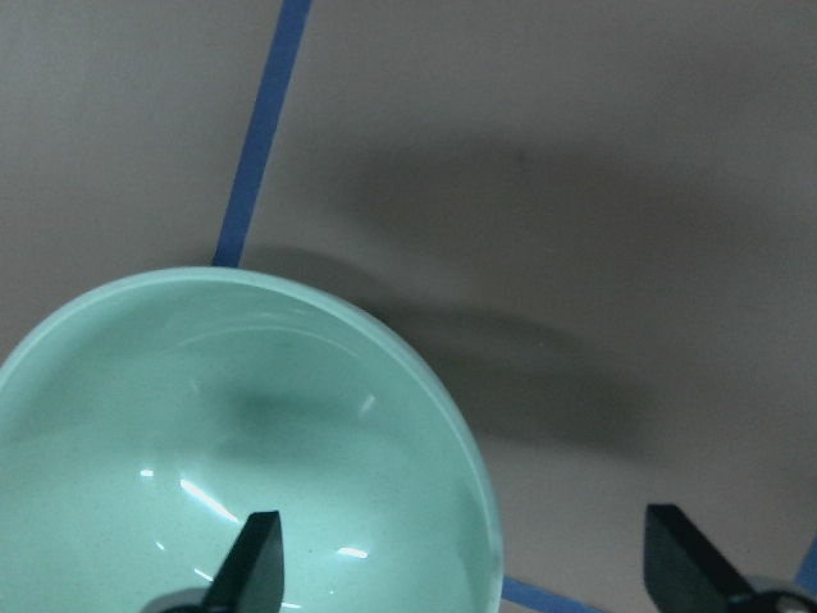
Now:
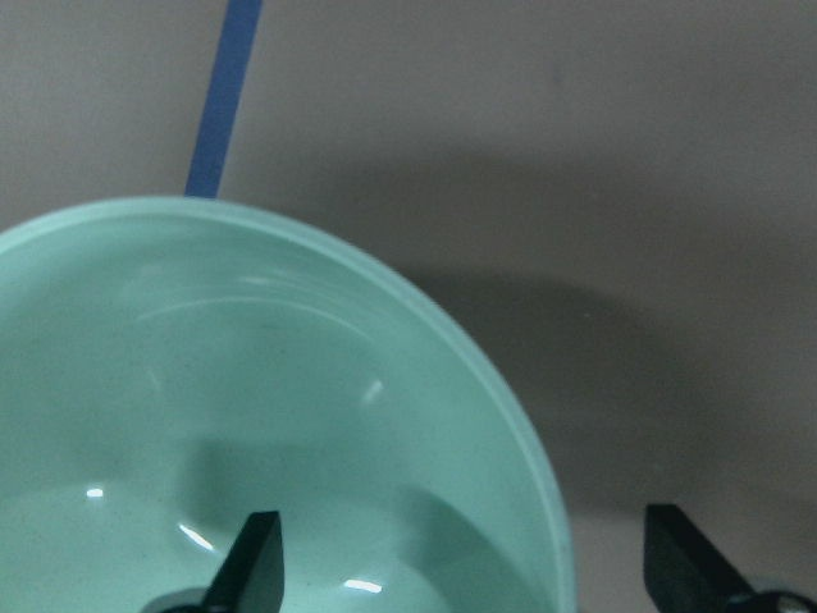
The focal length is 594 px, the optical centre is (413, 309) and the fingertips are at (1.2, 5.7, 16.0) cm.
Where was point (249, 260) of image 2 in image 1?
[269, 304]
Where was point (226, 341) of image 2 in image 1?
[250, 355]
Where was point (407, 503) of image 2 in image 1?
[391, 490]
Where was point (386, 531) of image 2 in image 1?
[373, 511]
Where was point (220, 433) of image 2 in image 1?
[246, 422]
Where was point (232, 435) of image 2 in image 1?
[255, 425]
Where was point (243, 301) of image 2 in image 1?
[265, 329]
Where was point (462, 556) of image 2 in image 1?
[430, 535]
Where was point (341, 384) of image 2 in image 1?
[342, 393]
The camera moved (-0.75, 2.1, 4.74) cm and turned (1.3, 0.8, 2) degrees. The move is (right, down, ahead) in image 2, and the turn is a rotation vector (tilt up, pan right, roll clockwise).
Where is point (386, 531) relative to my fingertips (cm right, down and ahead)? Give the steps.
Match in image 1: (373, 511)
Lens distortion: small
With the camera's turn undone = (373, 511) rotated by (-1.3, -0.8, -2) degrees = (372, 528)
Disparity in x = 372 - 386 = -14 px
Pixels from centre = 372 - 413 = -41 px
Depth = (focal length · move right - pixels from centre · move ahead) / disparity = (594 · (-0.75) - (-41) · 4.74) / (-14) = (-445.5 - (-194.34)) / (-14) = -251.16 / (-14) = 17.9 cm
Right of the camera = (x - centre x) · depth / focal length = (386 - 413) · 17.9 / 594 = -0.8 cm
Down from the camera = (y - centre y) · depth / focal length = (531 - 309) · 17.9 / 594 = 6.7 cm
Offset = (right, down, depth) - fingertips = (-0.8, 6.7, 17.9) - (1.2, 5.7, 16.0) = (-2.0, 1.0, 1.9) cm
Between the fingers? no
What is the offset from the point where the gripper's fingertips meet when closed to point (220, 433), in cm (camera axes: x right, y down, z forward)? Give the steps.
Match in image 1: (246, 422)
Lens distortion: small
With the camera's turn undone = (246, 422) rotated by (-1.3, -0.8, -2) degrees = (241, 442)
Disparity in x = 241 - 220 = 21 px
Pixels from centre = 241 - 413 = -172 px
Depth = (focal length · move right - pixels from centre · move ahead) / disparity = (594 · (-0.75) - (-172) · 4.74) / 21 = (-445.5 - (-815.28)) / 21 = 369.78 / 21 = 17.6 cm
Right of the camera = (x - centre x) · depth / focal length = (220 - 413) · 17.6 / 594 = -5.7 cm
Down from the camera = (y - centre y) · depth / focal length = (433 - 309) · 17.6 / 594 = 3.7 cm
Offset = (right, down, depth) - fingertips = (-5.7, 3.7, 17.6) - (1.2, 5.7, 16.0) = (-6.9, -2.0, 1.6) cm
Between the fingers? no
